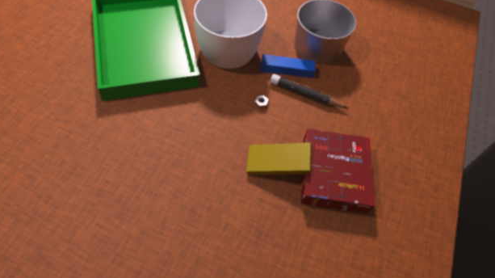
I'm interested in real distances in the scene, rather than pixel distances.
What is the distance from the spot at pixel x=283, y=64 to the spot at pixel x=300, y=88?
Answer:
About 5.7 centimetres.
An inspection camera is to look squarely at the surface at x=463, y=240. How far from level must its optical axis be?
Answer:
About 0 deg.
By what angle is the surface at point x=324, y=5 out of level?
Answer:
About 85 deg.
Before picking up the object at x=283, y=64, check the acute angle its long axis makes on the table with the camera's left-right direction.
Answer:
About 6 deg.
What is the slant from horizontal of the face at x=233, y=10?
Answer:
About 83 deg.
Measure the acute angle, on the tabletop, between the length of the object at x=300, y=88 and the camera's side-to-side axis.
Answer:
About 24 deg.
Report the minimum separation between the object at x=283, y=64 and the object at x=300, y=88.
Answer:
About 1.2 centimetres.
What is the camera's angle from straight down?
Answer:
About 33 deg.
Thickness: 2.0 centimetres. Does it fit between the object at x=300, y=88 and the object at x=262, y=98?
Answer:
Yes.
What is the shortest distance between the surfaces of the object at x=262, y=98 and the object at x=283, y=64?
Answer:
About 6.2 centimetres.
